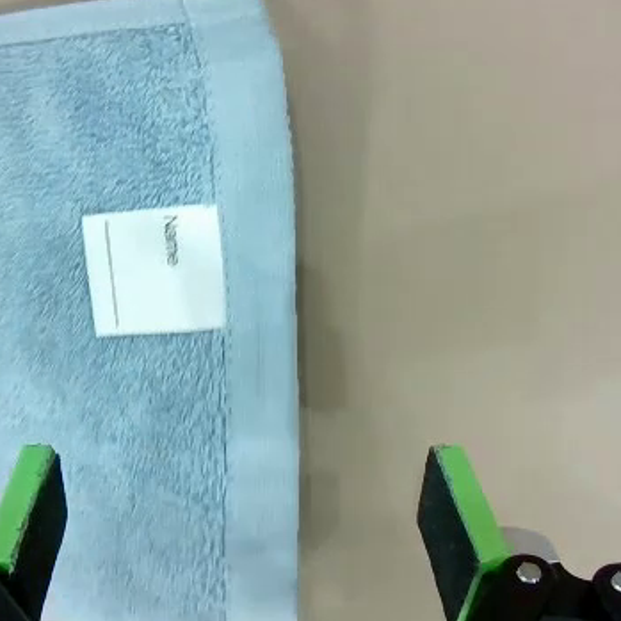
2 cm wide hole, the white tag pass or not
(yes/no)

No

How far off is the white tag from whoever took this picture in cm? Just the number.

16.7

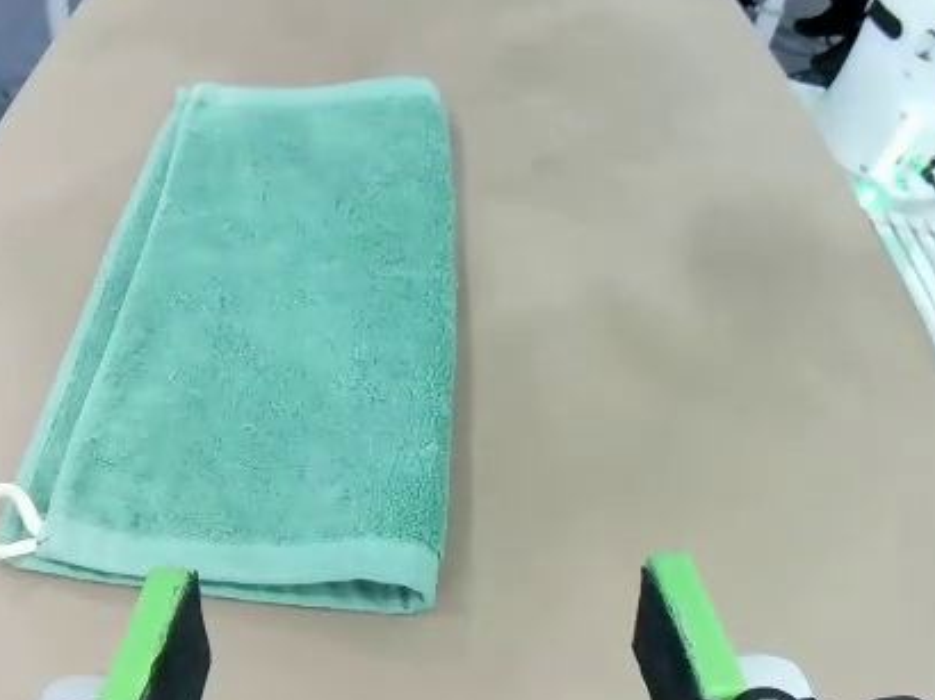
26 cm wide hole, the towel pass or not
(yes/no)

Yes

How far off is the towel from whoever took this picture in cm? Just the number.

39.3

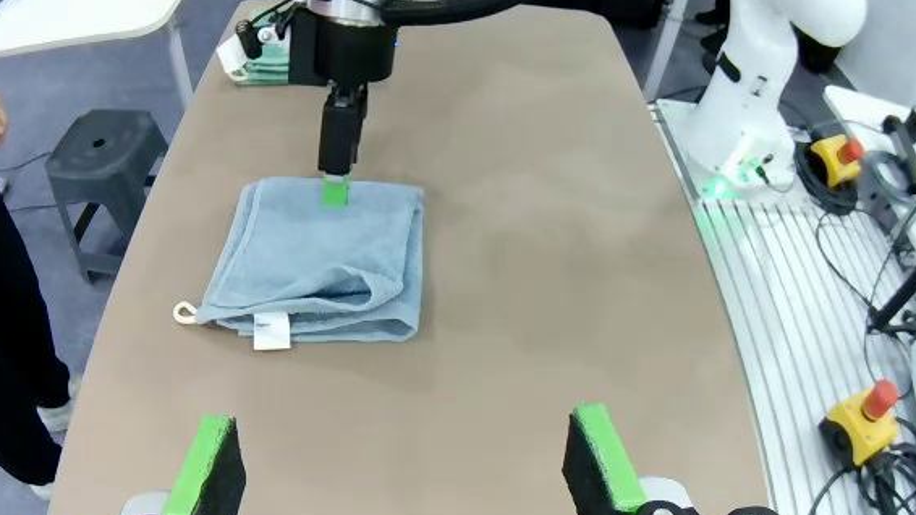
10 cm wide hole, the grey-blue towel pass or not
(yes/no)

No

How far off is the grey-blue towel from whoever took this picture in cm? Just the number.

54.6

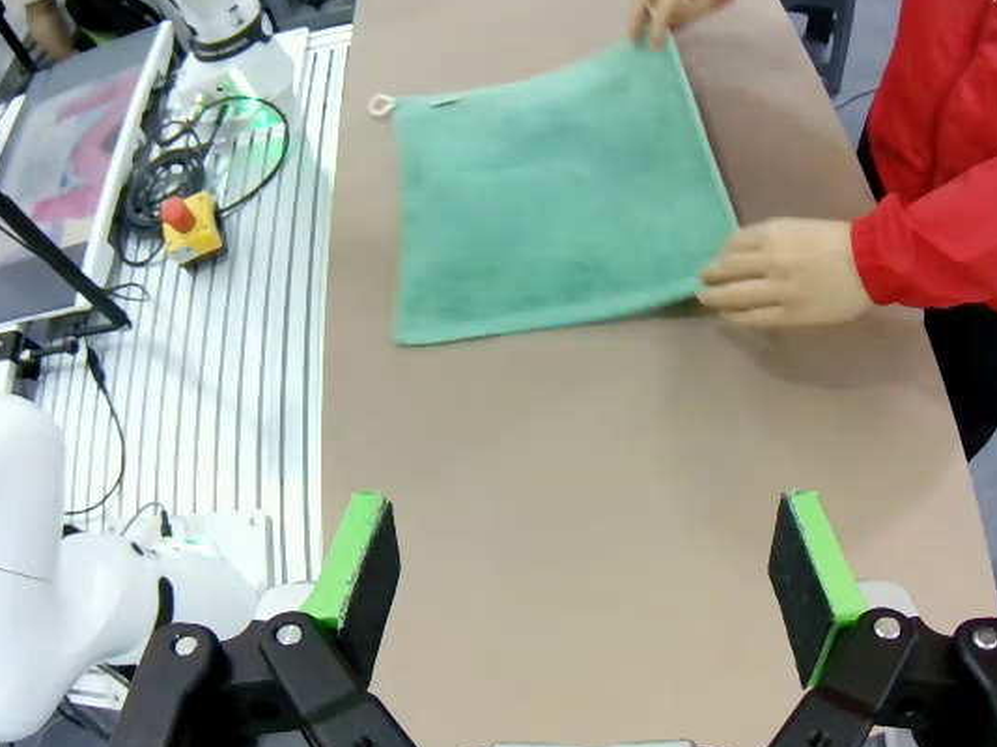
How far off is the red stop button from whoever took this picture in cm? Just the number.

78.9

